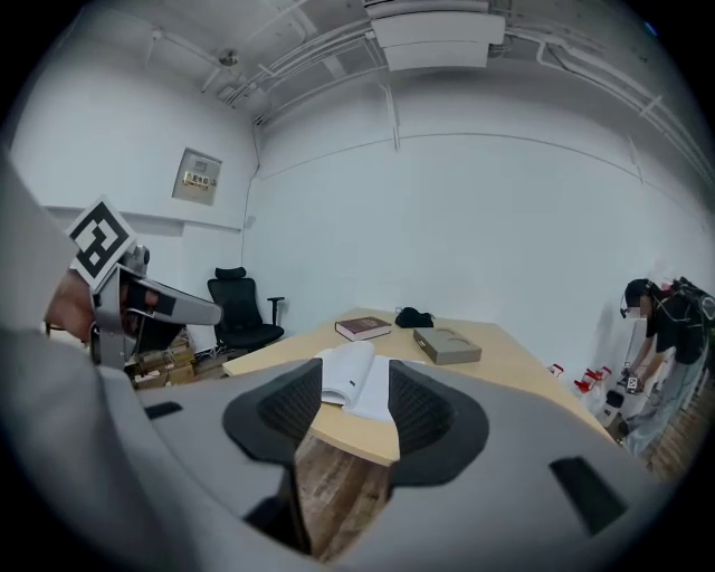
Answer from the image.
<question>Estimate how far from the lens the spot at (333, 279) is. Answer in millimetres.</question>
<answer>About 1366 millimetres from the camera.</answer>
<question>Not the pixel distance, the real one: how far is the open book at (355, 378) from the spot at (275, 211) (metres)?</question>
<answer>Roughly 1.796 metres.</answer>
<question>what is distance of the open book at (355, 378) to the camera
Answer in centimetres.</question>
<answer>It's roughly 36.2 centimetres from the lens.</answer>
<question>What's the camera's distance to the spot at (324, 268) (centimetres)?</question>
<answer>The depth is 139.4 centimetres.</answer>
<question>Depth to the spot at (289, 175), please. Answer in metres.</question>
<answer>Roughly 1.541 metres from the viewpoint.</answer>
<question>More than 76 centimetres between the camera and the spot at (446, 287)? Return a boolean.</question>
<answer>True</answer>
